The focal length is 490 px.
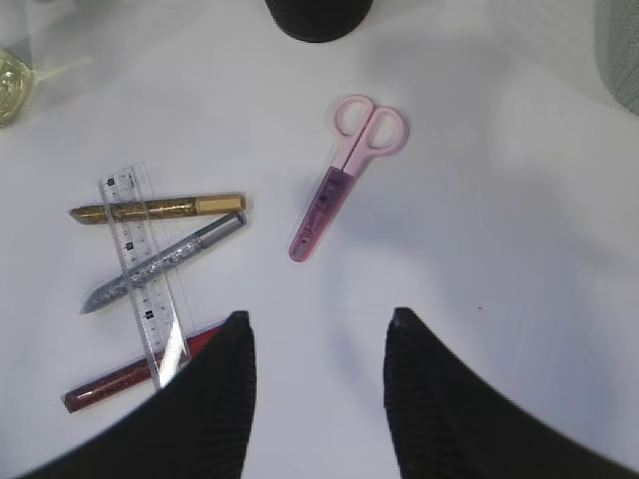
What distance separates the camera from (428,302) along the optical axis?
0.311m

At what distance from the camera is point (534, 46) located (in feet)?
1.067

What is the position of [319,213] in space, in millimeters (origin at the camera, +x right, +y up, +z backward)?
(-1, 5, -331)

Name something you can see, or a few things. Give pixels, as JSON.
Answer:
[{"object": "clear ruler", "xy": [145, 270]}]

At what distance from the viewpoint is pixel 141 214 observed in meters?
0.351

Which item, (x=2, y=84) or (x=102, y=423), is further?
(x=2, y=84)

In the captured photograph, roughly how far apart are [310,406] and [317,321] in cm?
5.3

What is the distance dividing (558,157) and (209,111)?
0.795ft

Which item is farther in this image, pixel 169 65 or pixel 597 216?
pixel 169 65

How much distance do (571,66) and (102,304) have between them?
1.164ft

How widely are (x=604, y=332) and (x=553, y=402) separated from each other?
5.0 centimetres

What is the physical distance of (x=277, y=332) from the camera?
32.7 centimetres

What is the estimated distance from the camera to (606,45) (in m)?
0.316

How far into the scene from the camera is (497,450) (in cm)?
6.5

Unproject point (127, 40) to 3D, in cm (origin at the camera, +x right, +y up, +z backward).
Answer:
(-15.3, 14.2, -38.9)

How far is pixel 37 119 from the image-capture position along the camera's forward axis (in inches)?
15.50

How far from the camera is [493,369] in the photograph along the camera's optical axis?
0.297m
